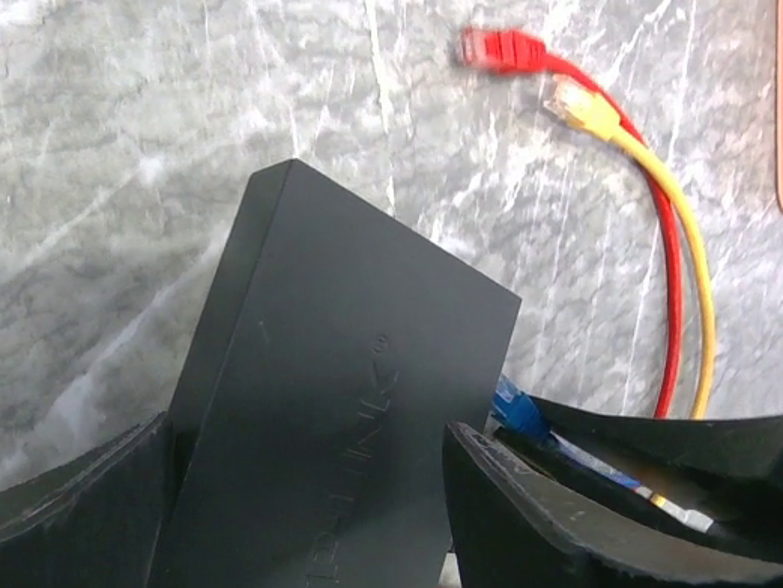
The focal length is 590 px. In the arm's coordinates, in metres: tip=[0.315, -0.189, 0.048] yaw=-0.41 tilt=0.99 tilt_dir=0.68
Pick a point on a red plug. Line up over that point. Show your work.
Red plug: pixel (499, 51)
Going straight down, the gripper lands at: (301, 432)
Offset right in the image ≈ 0.098 m
Offset up in the image ≈ 0.132 m
Image right, in the arm's axes = (cos(yaw), sin(yaw)) = (cos(-0.41), sin(-0.41)) = (0.917, -0.399)
Image up, in the arm's axes = (-sin(yaw), cos(yaw)) = (0.399, 0.917)
Move = offset right × image right + offset up × image up = 0.098 × (0.917, -0.399) + 0.132 × (0.399, 0.917) = (0.143, 0.082) m
New position = tip + move = (0.315, -0.189) + (0.143, 0.082) = (0.458, -0.107) m
Length of the move = √(0.143² + 0.082²) = 0.165 m
Lined up before the move (within 0.02 m)? 0.165 ≥ 0.02, so no
